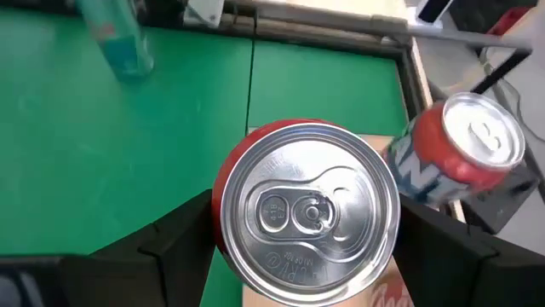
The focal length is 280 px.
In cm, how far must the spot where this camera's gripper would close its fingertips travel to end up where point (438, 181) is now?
12.3

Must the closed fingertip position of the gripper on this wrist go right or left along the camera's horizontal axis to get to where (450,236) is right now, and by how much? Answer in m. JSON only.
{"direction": "right", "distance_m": 0.033}

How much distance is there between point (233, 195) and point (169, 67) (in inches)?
13.24

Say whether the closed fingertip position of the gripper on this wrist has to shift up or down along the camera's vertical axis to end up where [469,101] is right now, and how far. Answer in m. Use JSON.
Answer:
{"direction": "up", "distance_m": 0.055}

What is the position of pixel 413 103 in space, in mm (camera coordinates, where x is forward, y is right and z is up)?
(386, 194, 72)

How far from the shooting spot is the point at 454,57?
1839mm

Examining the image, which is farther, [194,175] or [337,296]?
[194,175]

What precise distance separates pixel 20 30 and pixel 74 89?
127 millimetres

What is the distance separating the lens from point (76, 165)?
29.1 cm

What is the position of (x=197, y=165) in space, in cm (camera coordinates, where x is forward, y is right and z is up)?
(31.3, -8.8, -1.2)

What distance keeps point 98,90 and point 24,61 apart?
102 mm

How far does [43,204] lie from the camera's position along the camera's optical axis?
0.883 ft

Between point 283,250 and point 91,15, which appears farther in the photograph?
point 91,15

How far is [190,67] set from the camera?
1.229 ft

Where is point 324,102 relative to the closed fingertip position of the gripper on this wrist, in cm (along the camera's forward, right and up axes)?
(27.1, 5.7, 9.1)

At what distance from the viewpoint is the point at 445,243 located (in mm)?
70

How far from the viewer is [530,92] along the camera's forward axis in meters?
1.799

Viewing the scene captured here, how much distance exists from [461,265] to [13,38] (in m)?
0.511

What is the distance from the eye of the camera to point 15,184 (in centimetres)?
27.3

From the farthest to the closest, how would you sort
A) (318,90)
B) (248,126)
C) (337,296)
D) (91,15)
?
(318,90), (248,126), (91,15), (337,296)

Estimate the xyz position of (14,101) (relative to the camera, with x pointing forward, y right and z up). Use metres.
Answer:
(0.313, -0.301, 0.061)

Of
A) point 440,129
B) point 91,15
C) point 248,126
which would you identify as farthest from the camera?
point 248,126

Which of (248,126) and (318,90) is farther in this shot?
(318,90)

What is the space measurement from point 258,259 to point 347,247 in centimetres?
2.9

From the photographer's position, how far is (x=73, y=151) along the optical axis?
0.977 ft

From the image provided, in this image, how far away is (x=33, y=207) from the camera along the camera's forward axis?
0.873 ft

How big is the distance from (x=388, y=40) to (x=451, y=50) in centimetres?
184.8
